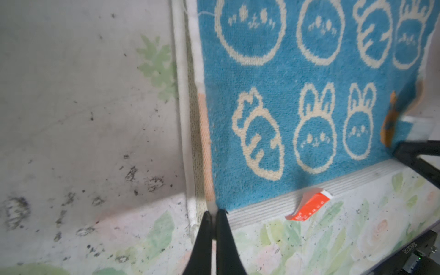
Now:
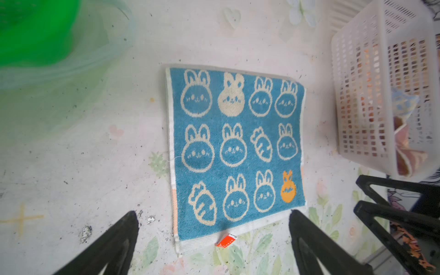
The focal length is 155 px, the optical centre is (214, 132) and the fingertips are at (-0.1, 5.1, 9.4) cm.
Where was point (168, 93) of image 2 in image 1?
out of view
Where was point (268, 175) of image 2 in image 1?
[369, 93]
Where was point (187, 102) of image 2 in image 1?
out of view
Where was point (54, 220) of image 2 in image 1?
out of view
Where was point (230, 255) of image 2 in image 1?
[285, 231]
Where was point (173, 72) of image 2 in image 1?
out of view
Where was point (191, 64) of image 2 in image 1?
out of view
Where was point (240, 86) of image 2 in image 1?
out of view
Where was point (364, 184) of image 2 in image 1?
out of view
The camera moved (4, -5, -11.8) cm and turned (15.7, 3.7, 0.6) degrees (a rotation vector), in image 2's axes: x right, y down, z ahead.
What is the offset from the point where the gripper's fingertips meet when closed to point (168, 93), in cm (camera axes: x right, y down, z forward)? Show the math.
Match in image 1: out of view, so can't triangulate
Estimated depth ≈ 21.2 cm
Right of the camera ≈ -6.3 cm
Down from the camera ≈ -5.0 cm
Offset = (right, down, depth) − fingertips = (-6.3, -5.0, 21.2) − (-0.1, 5.1, 9.4) = (-6.2, -10.1, 11.8) cm
Would the fingertips close on that exact spot? no
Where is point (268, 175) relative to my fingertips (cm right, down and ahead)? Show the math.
Match in image 1: (369, 93)
Lens distortion: small
Without the rotation = (369, 93) rotated by (-15.7, -3.7, -0.6) degrees = (346, 136)
Parallax in x = 346 − 268 = 78 px
Pixels from centre = 346 − 214 = 132 px
Depth = (focal length × move right − pixels from centre × move ahead) / parallax = (155 × 4 − 132 × (-11.8)) / 78 = (620 − (-1557.6)) / 78 = 2177.6 / 78 = 27.9 cm
Right of the camera ≈ 9.8 cm
Down from the camera ≈ 7.2 cm
Offset = (right, down, depth) − fingertips = (9.8, 7.2, 27.9) − (-0.1, 5.1, 9.4) = (9.9, 2.1, 18.5) cm
Would the fingertips close on that exact spot? no
